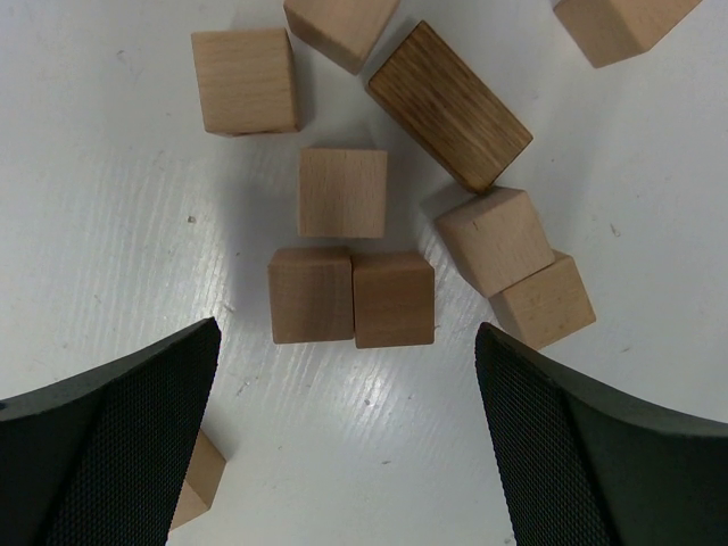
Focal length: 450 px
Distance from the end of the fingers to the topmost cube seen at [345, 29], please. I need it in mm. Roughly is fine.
It measures 96 mm.
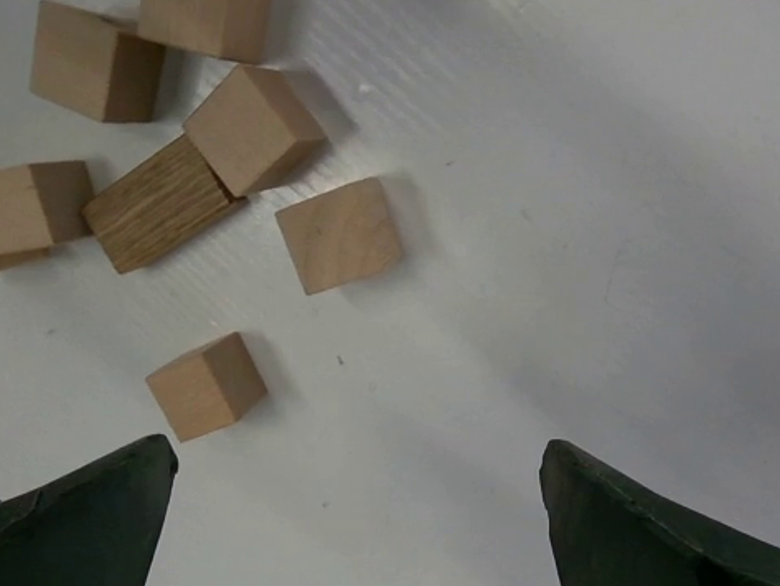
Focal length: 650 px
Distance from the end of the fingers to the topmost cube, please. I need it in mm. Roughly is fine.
It measures 142 mm.
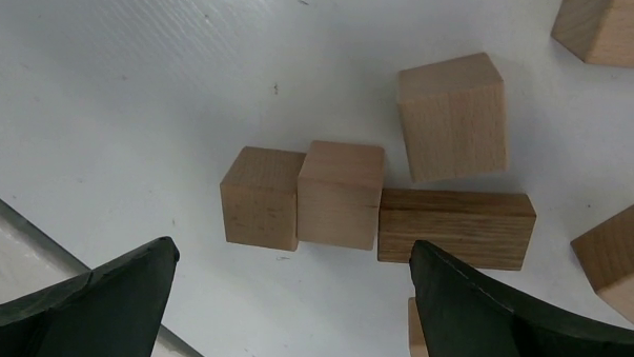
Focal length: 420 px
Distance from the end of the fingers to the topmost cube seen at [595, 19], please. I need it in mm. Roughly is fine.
It measures 112 mm.
